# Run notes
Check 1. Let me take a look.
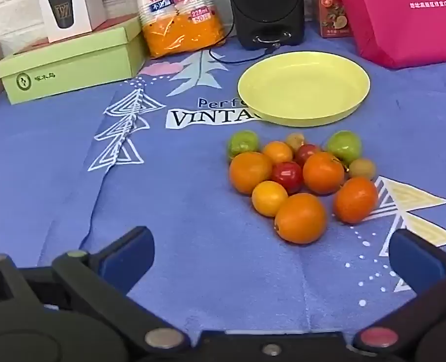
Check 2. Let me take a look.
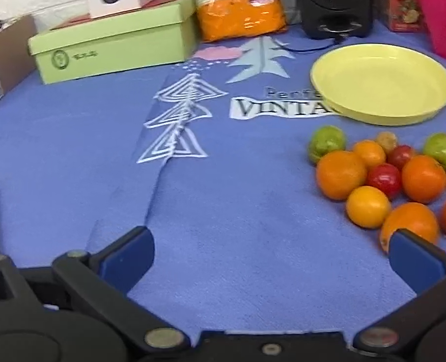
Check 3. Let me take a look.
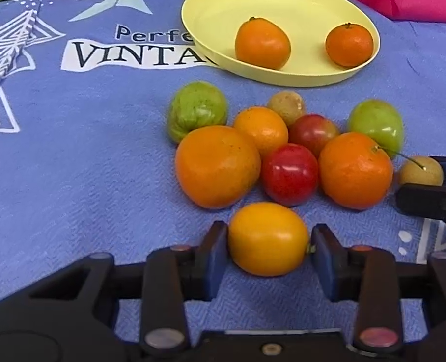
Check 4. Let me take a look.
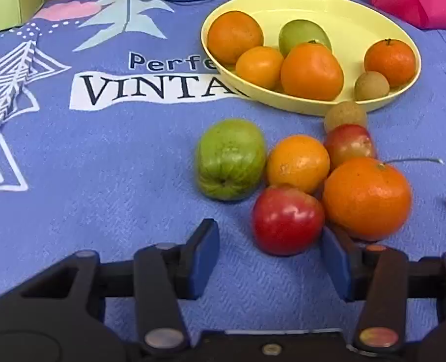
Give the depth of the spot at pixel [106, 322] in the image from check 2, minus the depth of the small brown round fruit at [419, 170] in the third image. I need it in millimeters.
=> -114 millimetres
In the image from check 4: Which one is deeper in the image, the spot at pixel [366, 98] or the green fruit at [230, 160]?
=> The spot at pixel [366, 98]
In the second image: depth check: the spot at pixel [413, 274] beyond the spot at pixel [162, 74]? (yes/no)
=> No
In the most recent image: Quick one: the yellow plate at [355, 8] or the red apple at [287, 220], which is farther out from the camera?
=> The yellow plate
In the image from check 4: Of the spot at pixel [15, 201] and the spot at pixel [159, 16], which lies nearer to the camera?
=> The spot at pixel [15, 201]
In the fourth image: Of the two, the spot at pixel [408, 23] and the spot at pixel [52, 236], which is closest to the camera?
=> The spot at pixel [52, 236]
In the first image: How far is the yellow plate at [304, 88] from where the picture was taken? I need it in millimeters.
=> 506 millimetres
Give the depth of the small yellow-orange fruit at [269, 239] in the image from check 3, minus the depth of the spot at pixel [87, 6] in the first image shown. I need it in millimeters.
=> -439 millimetres
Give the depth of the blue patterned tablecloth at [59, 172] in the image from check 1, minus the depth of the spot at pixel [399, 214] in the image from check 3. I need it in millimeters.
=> 257 millimetres
